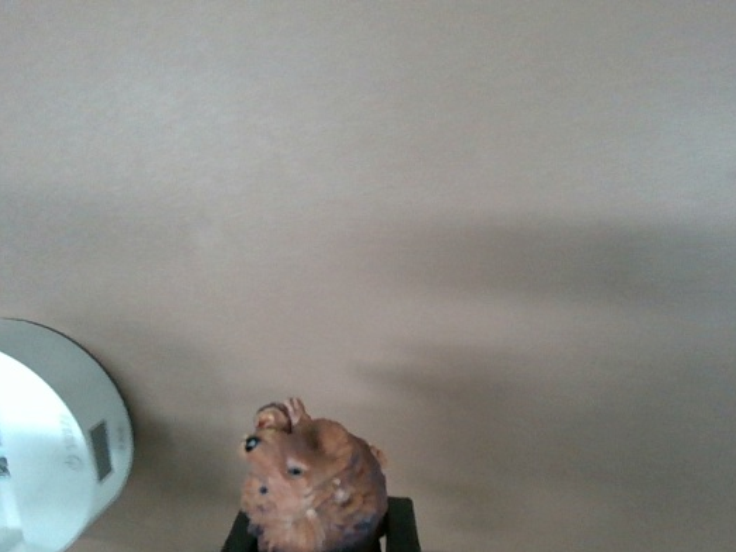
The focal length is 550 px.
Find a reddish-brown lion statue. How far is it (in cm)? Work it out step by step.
Location: (314, 492)
Opposite edges: (255, 536), (379, 536)
Apparent size = 379 - 255 = 124 px
Actual size: about 3.0 cm
Distance from the camera = focal length * actual size / apparent size = 550 * 3.0 / 124 = 13.3 cm
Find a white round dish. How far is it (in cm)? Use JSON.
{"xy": [6, 435], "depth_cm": 24.7}
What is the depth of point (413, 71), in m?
0.220
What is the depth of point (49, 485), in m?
0.248
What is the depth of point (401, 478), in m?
0.268
